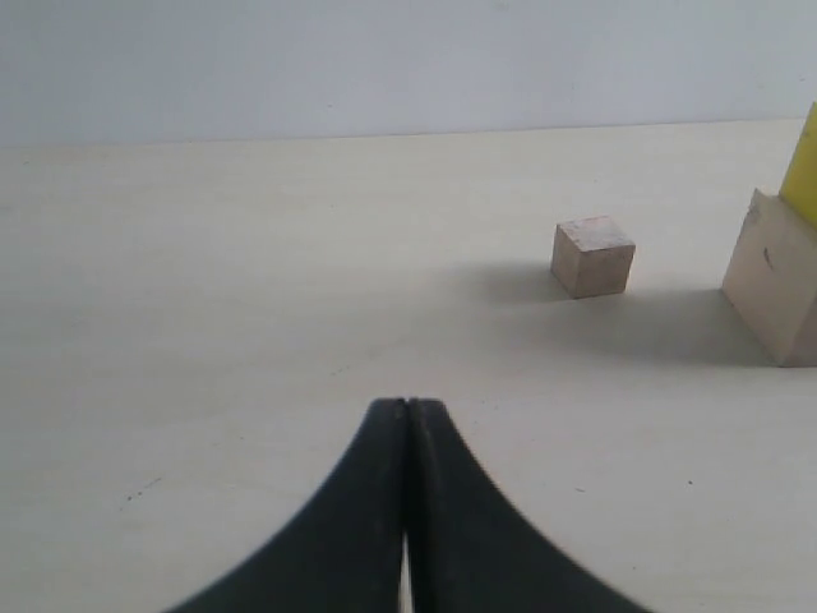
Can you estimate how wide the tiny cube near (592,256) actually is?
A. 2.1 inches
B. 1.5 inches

A. 2.1 inches

